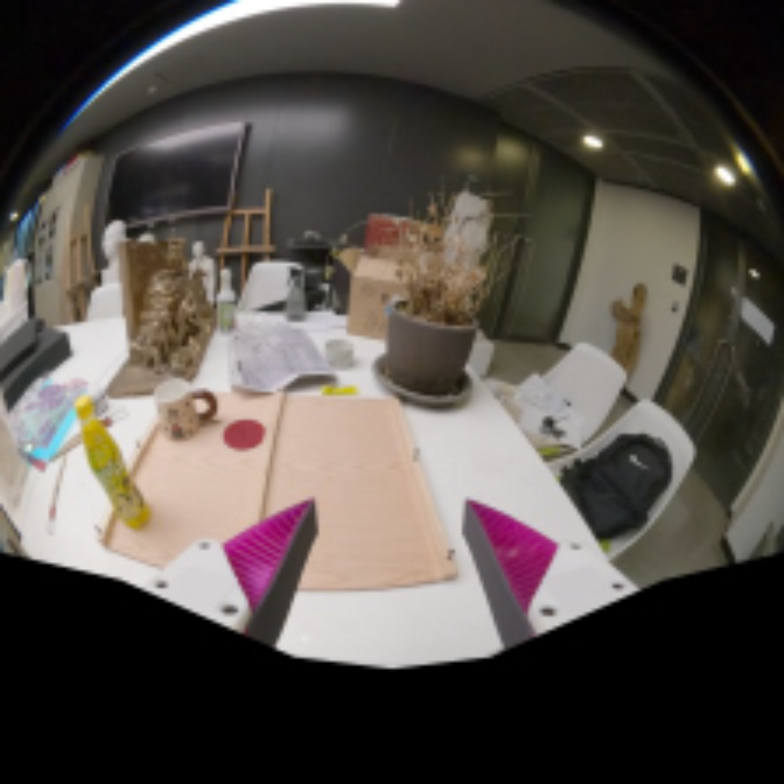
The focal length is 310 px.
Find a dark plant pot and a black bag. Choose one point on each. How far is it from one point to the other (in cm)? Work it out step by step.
Dark plant pot: at (421, 358), depth ≈ 71.3 cm
Black bag: at (617, 491), depth ≈ 76.9 cm
Offset in the image plane ≈ 79.8 cm
Depth offset = 76.9 - 71.3 = 5.6 cm
Total distance = sqrt(offset in the image plane^2 + depth offset^2) = sqrt(79.8^2 + 5.6^2) = 80.0 cm
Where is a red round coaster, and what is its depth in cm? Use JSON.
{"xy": [246, 435], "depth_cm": 55.7}
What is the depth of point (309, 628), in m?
0.282
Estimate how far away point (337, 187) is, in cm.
212.0
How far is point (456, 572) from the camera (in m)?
0.371
